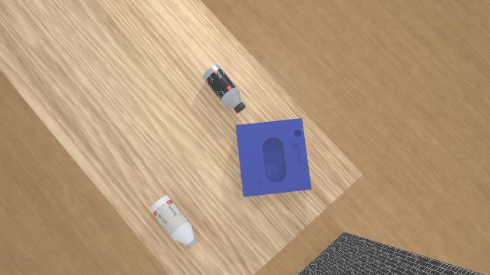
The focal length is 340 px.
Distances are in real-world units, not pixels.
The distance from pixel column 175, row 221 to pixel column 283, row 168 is 0.302 metres.
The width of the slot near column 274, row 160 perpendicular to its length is 0.053 metres.
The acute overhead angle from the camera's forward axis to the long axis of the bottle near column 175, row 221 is 42 deg.
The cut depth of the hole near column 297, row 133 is 0.010 metres.
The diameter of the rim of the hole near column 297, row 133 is 0.018 metres.
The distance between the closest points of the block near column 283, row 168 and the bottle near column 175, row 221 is 0.150 metres.
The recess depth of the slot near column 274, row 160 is 0.028 metres.
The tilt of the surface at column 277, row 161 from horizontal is 0 deg.
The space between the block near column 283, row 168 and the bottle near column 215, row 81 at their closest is 0.040 metres.
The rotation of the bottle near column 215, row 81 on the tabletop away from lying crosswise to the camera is 52 deg.
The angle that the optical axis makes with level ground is 79 deg.
